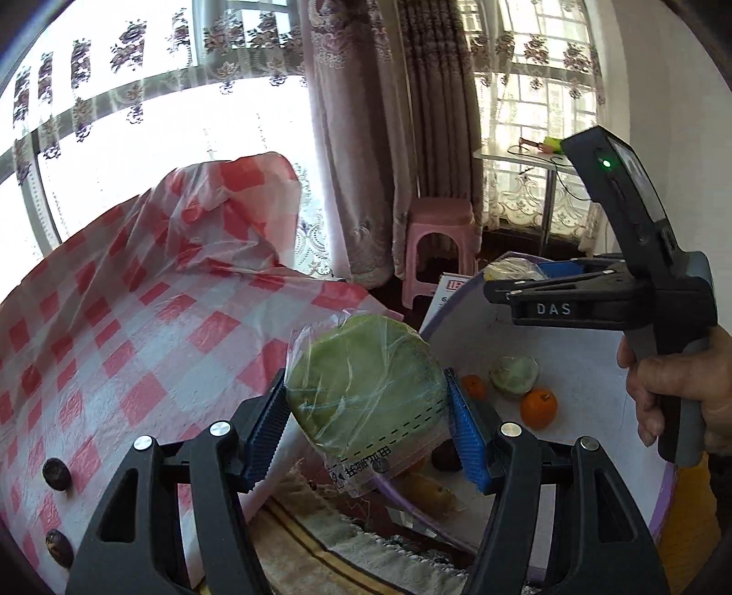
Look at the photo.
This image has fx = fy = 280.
### What's the length of the vector from the spot at pixel (544, 293) to the spot at pixel (501, 228)?
Options: 212mm | 430mm | 1768mm | 872mm
1768mm

### For my depth test, please say which of the spot at pixel (227, 350) and the spot at pixel (228, 232) is the farther object.
Options: the spot at pixel (228, 232) | the spot at pixel (227, 350)
the spot at pixel (228, 232)

### quick q: the spot at pixel (501, 228) under 800mm from the cam?
Options: No | Yes
No

